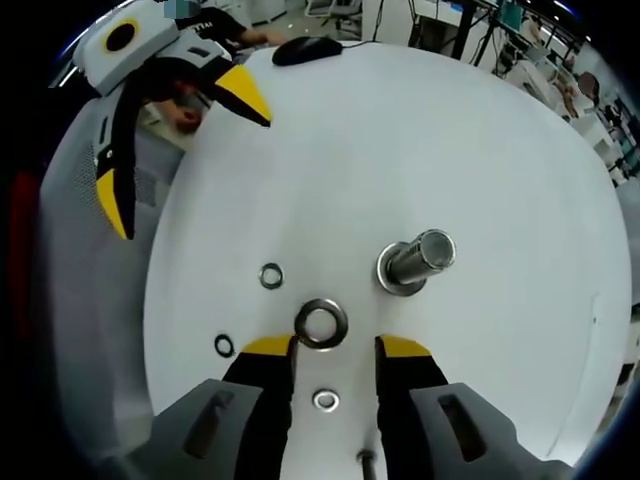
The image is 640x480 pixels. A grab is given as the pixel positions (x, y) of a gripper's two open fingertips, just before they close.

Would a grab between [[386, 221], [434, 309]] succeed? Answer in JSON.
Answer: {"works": true}

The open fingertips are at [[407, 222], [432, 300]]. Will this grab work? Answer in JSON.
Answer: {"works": true}

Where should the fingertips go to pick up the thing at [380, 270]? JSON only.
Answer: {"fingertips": [[368, 240], [454, 287]]}

